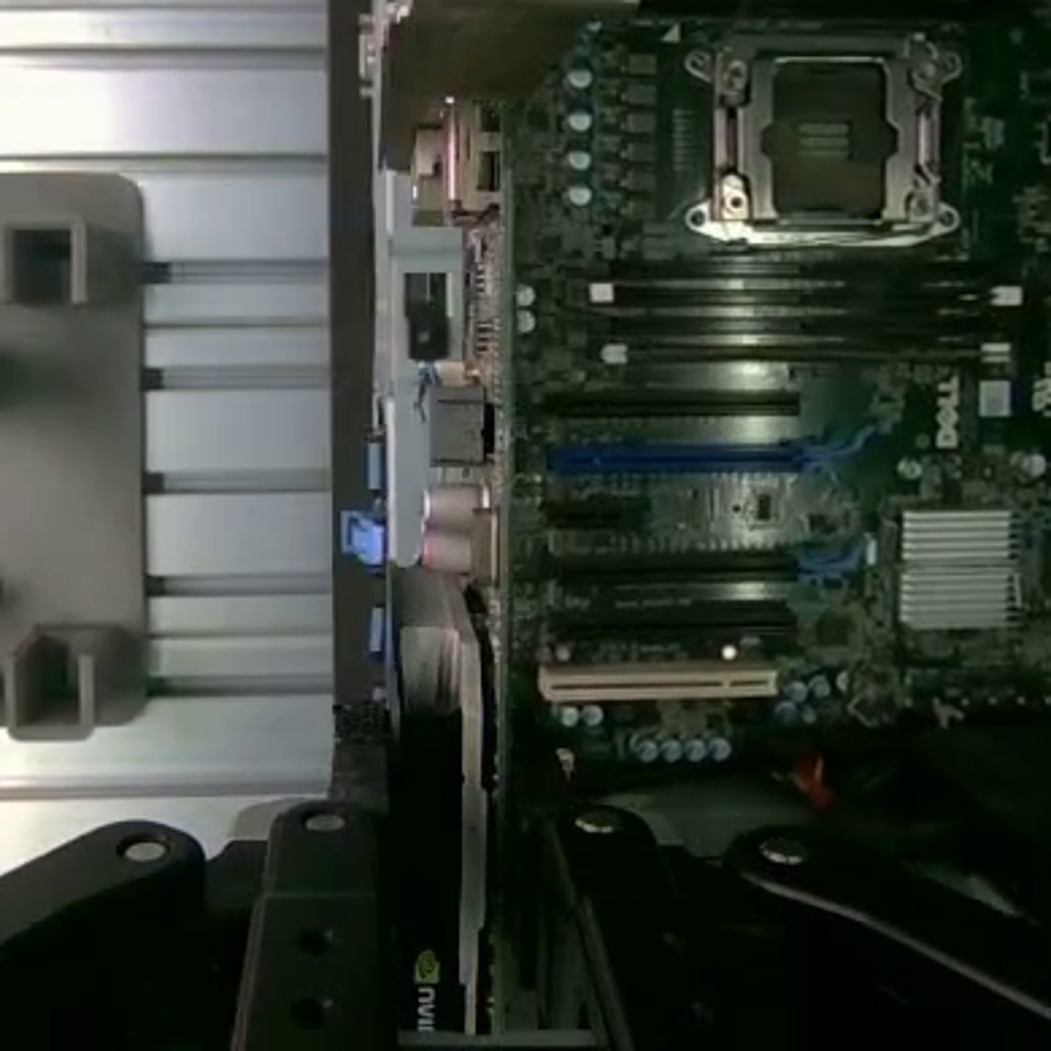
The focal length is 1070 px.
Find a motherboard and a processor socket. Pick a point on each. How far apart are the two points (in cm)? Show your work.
Motherboard: pixel (825, 282), depth ≈ 38.8 cm
Processor socket: pixel (825, 120), depth ≈ 38.4 cm
Difference in the image plane ≈ 5.8 cm
Depth difference = 38.8 - 38.4 = 0.4 cm
Total distance = √(difference in the image plane² + depth difference²) = √(5.8² + 0.4²) = 5.8 cm
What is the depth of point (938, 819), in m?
0.337
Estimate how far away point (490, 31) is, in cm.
11.2
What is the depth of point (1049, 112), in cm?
38.9
